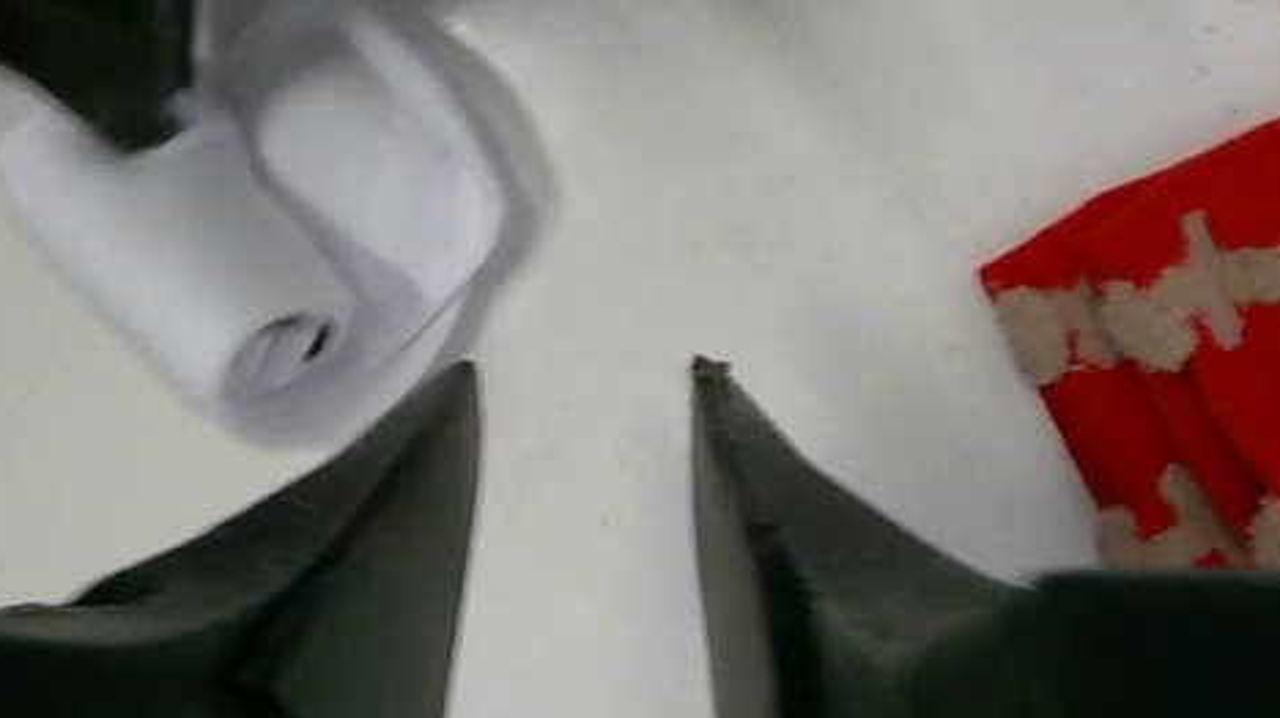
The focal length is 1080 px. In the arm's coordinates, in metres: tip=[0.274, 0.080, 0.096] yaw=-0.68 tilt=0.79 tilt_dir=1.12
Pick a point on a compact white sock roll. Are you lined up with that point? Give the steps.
Compact white sock roll: pixel (179, 248)
Going straight down, the gripper lands at: (693, 296)
Offset right in the image ≈ -0.101 m
Offset up in the image ≈ 0.012 m
Image right, in the arm's axes = (cos(yaw), sin(yaw)) = (cos(-0.68), sin(-0.68)) = (0.778, -0.629)
Image up, in the arm's axes = (-sin(yaw), cos(yaw)) = (0.629, 0.778)
Move = offset right × image right + offset up × image up = -0.101 × (0.778, -0.629) + 0.012 × (0.629, 0.778) = (-0.071, 0.073) m
Target = tip + move = (0.274, 0.080) + (-0.071, 0.073) = (0.203, 0.153) m
Length of the move = √((-0.071)² + 0.073²) = 0.102 m
Lined up (within 0.02 m)? 0.102 ≥ 0.02, so no
